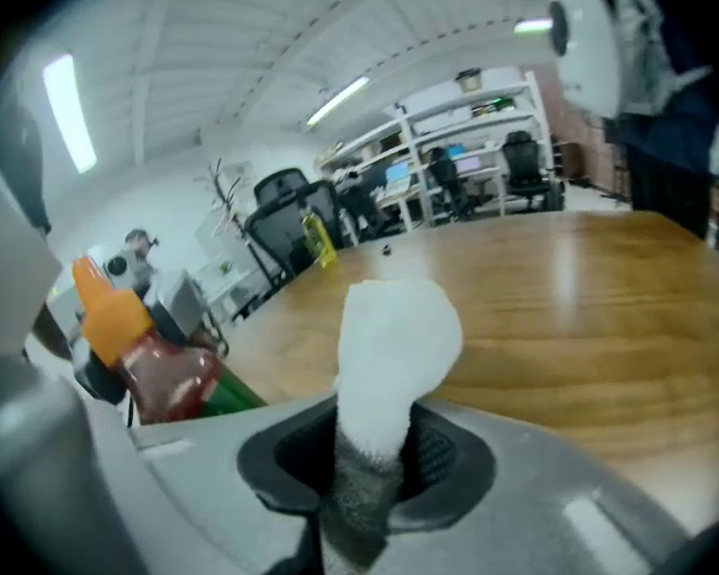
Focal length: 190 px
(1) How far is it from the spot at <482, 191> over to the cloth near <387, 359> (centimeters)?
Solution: 249.1
